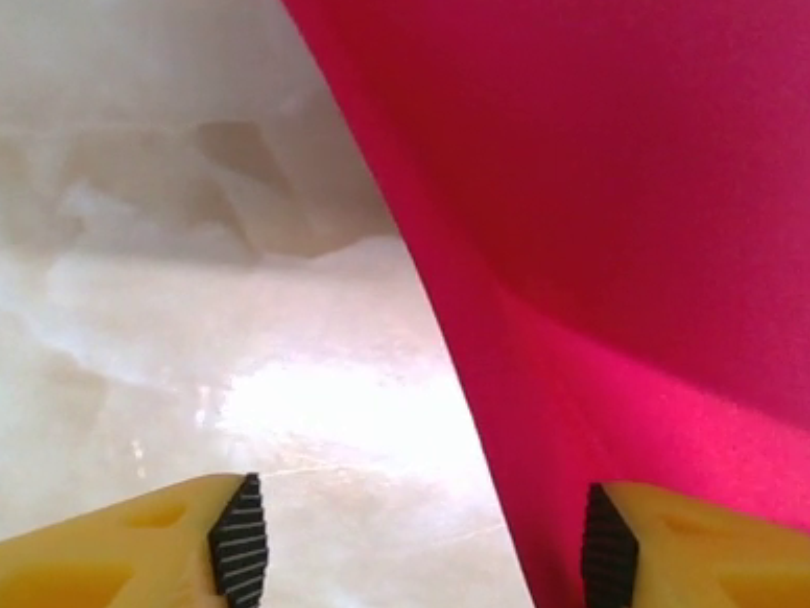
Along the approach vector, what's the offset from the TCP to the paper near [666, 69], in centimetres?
Something like 4.0 cm.
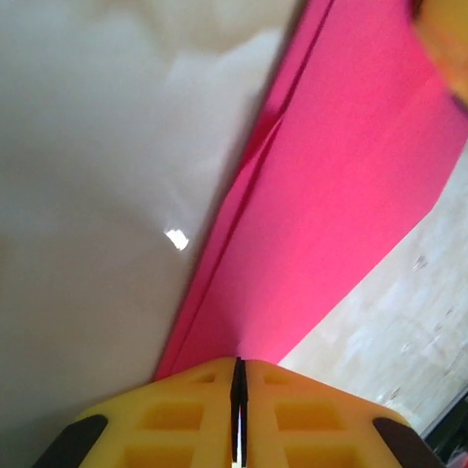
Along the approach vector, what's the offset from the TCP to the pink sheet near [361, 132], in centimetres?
Something like 2.1 cm.
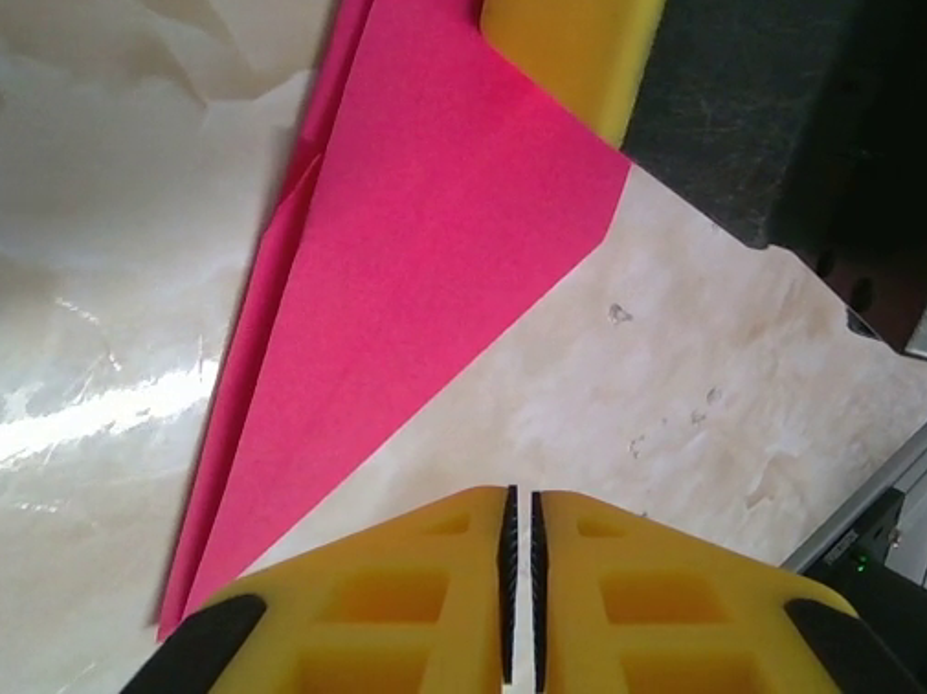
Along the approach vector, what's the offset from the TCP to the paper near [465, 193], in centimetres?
Something like 7.8 cm.
